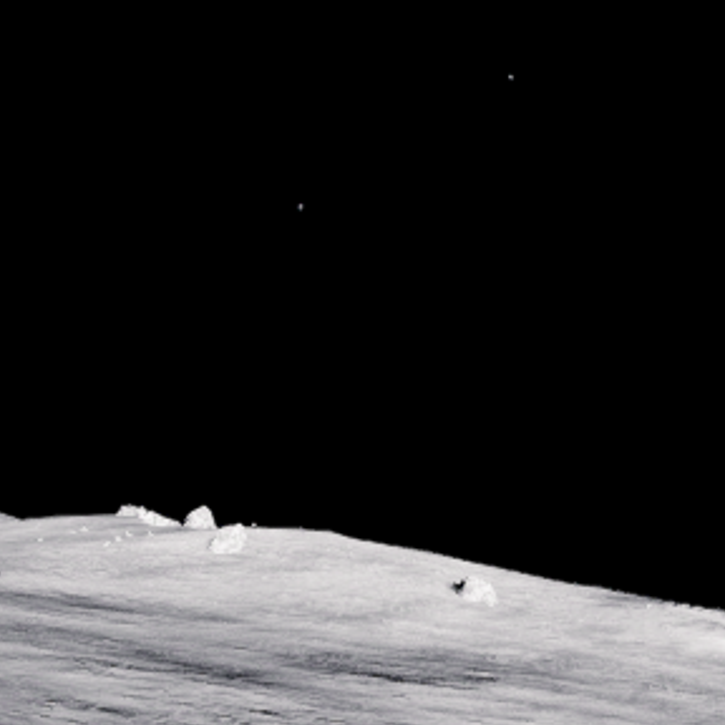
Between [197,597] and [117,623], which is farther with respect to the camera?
[197,597]

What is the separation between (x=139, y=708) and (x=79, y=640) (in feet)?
44.5

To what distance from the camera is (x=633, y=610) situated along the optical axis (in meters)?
72.9

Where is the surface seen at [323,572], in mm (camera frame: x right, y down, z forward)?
(-3749, 20233, 71801)

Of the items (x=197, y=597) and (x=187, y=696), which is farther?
(x=197, y=597)

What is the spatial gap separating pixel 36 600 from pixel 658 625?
51530 mm

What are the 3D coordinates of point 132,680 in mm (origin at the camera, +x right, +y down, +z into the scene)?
(-7530, 10650, 24629)

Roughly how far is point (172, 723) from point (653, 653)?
5111cm

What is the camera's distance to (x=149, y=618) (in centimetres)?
4650

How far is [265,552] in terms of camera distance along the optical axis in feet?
252

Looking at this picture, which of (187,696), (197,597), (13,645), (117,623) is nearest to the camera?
(187,696)

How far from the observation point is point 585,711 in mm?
33939

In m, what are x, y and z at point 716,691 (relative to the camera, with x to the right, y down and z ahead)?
(21.57, 20.84, 48.71)

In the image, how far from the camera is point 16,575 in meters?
58.1

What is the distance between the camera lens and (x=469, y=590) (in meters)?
70.0

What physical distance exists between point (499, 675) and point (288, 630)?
47.1ft

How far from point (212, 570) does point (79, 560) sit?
39.3 ft

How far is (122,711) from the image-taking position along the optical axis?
1984cm

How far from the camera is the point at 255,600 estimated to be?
197 feet

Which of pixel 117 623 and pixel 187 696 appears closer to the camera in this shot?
pixel 187 696

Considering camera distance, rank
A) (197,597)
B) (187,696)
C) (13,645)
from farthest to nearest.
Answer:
(197,597) > (13,645) > (187,696)

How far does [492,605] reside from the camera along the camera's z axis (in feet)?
227

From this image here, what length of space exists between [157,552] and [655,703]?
48.3 metres
